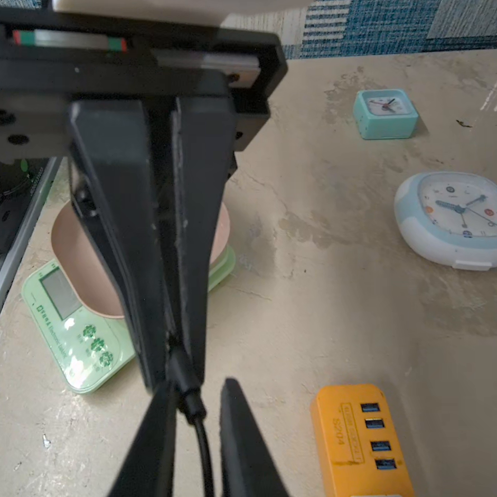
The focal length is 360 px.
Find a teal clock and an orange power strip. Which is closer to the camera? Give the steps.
Teal clock: pixel (386, 114), depth ~ 44.5 cm
Orange power strip: pixel (354, 429), depth ~ 24.8 cm
Depths: 24.8 < 44.5
Closer: orange power strip
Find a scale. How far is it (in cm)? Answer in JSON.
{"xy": [90, 345], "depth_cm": 30.9}
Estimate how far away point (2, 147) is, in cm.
11.7
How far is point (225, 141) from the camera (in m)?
0.114
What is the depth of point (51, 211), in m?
0.435
